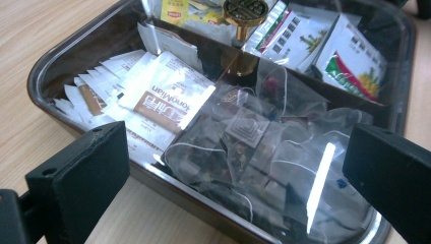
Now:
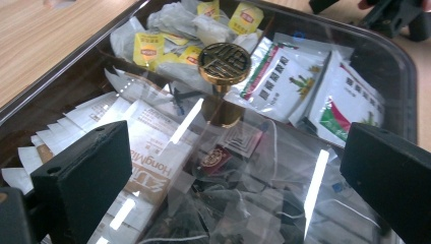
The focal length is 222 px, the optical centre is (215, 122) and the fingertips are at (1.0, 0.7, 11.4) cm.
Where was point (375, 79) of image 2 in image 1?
[380, 44]
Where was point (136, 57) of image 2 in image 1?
[163, 18]
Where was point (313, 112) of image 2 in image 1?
[320, 62]
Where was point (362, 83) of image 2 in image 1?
[367, 44]
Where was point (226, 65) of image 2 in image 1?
[247, 11]
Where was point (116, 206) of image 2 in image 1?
[147, 132]
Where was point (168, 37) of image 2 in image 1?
[191, 2]
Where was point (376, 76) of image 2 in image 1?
[380, 42]
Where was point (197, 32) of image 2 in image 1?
out of view
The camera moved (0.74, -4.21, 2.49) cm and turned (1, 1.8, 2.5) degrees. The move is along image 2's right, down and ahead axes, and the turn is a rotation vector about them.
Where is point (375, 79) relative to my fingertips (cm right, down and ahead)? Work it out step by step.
In image 1: (380, 44)
Lens distortion: small
Corrected for the turn = (380, 44) rotated by (-1, -1.8, -2.5) degrees = (365, 43)
Disparity in y = 43 - 79 = -36 px
Pixels from centre = 43 - 122 = -79 px
Depth = (focal length × move down - pixels from centre × move ahead) / disparity = (222 × (-4.21) - (-79) × 2.49) / (-36) = (-934.62 - (-196.71)) / (-36) = -737.91 / (-36) = 20.5 cm
Right of the camera ≈ 15.0 cm
Down from the camera ≈ -4.0 cm
Offset = (right, down, depth) - fingertips = (15.0, -4.0, 20.5) - (1.0, 0.7, 11.4) = (14.0, -4.7, 9.1) cm
Is that point where the fingertips would close? no
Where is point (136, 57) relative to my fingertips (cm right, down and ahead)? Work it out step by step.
In image 1: (163, 18)
Lens distortion: small
Corrected for the turn = (163, 18) rotated by (-1, -1.8, -2.5) degrees = (152, 24)
Disparity in y = 24 - 57 = -33 px
Pixels from centre = 24 - 122 = -98 px
Depth = (focal length × move down - pixels from centre × move ahead) / disparity = (222 × (-4.21) - (-98) × 2.49) / (-33) = (-934.62 - (-244.02)) / (-33) = -690.6 / (-33) = 20.9 cm
Right of the camera = (x - centre x) × depth / focal length = (136 - 215) × 20.9 / 222 = -7.4 cm
Down from the camera = (y - centre y) × depth / focal length = (57 - 122) × 20.9 / 222 = -6.1 cm
Offset = (right, down, depth) - fingertips = (-7.4, -6.1, 20.9) - (1.0, 0.7, 11.4) = (-8.4, -6.8, 9.5) cm
Is that point where the fingertips would close? no
